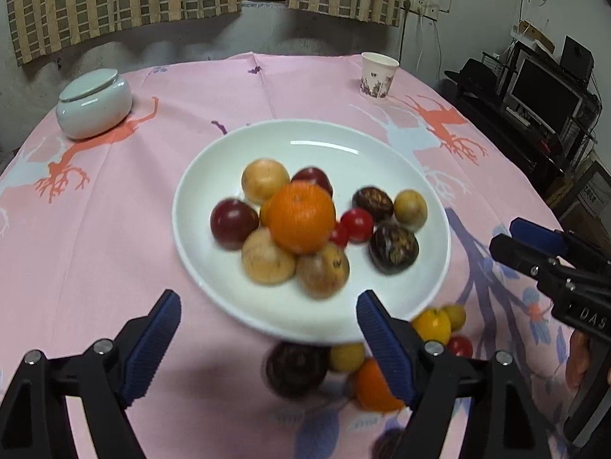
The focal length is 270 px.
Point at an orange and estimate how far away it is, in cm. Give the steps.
Pixel: (303, 211)
Opposite edges: (301, 254), (303, 181)
Apparent size = sqrt((303 - 301)^2 + (254 - 181)^2) = 73 px
Real size ≈ 4.8 cm
Depth = focal length * real size / apparent size = 270 * 4.8 / 73 = 17.8 cm
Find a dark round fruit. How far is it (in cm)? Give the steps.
Pixel: (232, 221)
Opposite edges: (216, 241), (246, 204)
Apparent size = sqrt((246 - 216)^2 + (241 - 204)^2) = 48 px
Real size ≈ 3.7 cm
Depth = focal length * real size / apparent size = 270 * 3.7 / 48 = 20.8 cm
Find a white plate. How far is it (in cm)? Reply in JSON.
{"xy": [354, 159], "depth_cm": 30.2}
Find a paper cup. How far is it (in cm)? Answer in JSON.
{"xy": [378, 68], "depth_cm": 39.3}
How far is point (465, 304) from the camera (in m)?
0.197
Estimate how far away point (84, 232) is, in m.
0.233
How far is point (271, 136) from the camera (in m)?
0.304
